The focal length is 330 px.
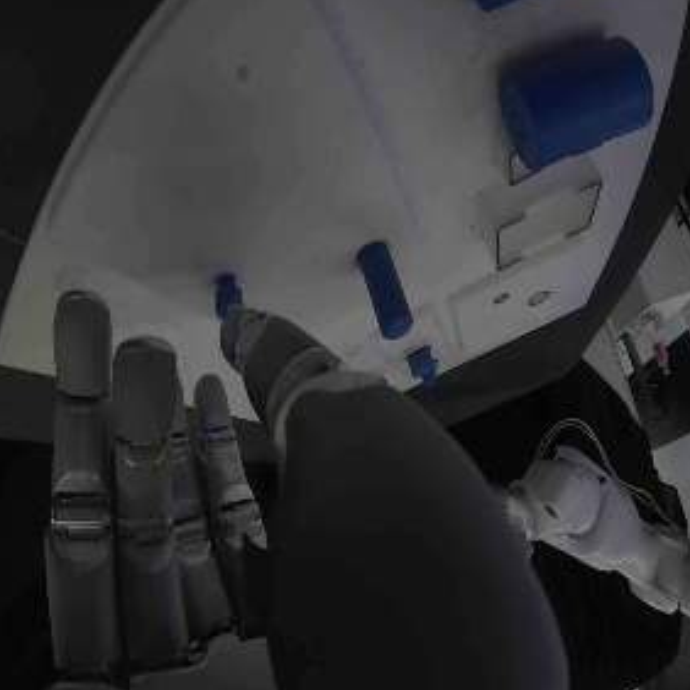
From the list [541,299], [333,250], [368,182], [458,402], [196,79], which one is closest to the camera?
[196,79]

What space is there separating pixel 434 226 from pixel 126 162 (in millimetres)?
152

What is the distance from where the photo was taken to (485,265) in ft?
0.752

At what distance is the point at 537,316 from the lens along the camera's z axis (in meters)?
0.321

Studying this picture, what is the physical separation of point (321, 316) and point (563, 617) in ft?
4.620

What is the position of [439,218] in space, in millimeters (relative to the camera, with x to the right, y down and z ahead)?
(52, -57, 179)

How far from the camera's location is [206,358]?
21.4 centimetres

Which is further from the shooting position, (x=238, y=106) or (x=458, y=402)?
(x=458, y=402)

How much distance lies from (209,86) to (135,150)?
0.090ft

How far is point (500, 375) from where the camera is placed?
0.502 m

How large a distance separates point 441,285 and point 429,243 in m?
0.046

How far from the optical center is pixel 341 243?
0.155 meters

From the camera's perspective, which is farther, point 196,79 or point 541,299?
point 541,299

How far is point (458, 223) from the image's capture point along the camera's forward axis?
7.37 inches

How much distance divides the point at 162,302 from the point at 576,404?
4.864 feet

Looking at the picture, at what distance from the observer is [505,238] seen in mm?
172

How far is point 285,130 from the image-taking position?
0.102 m

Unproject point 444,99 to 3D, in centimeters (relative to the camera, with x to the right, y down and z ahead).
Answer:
(4.1, -8.1, 12.2)

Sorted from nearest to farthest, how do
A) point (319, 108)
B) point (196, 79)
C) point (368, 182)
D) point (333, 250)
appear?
point (196, 79) < point (319, 108) < point (368, 182) < point (333, 250)

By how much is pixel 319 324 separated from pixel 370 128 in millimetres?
113

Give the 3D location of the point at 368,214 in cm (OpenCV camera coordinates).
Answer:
(1.1, -4.7, 14.5)

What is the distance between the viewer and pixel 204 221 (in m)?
0.117

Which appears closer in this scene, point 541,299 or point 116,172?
point 116,172
